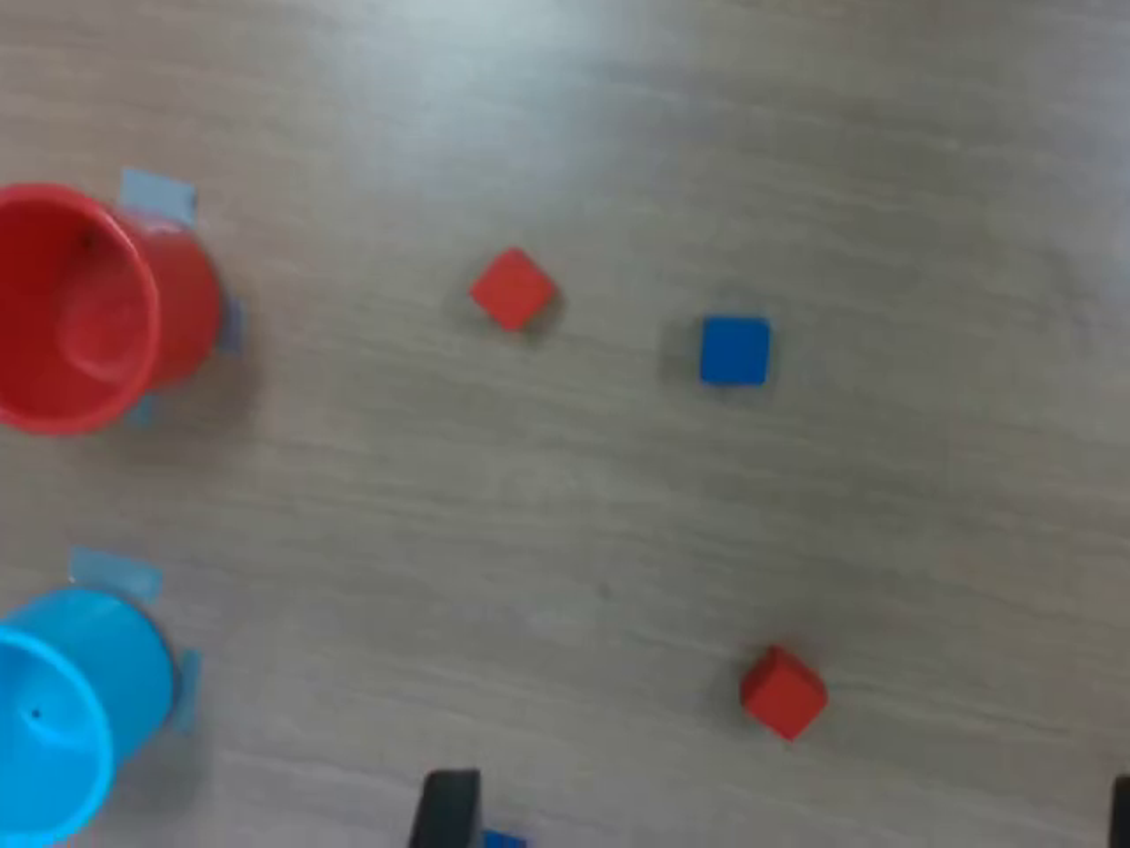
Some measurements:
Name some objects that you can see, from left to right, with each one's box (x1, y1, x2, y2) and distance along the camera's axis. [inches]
1. red cup: [0, 184, 222, 435], 18.7 in
2. blue cup: [0, 588, 175, 846], 17.1 in
3. blue tape piece: [69, 548, 162, 602], 19.8 in
4. blue tape piece: [118, 168, 198, 228], 18.5 in
5. blue tape piece: [125, 394, 157, 429], 19.2 in
6. blue tape piece: [171, 650, 203, 735], 20.2 in
7. blue tape piece: [215, 295, 244, 353], 18.8 in
8. red cube: [470, 247, 556, 330], 17.1 in
9. blue cube: [701, 316, 772, 385], 16.8 in
10. red cube: [742, 647, 828, 740], 17.9 in

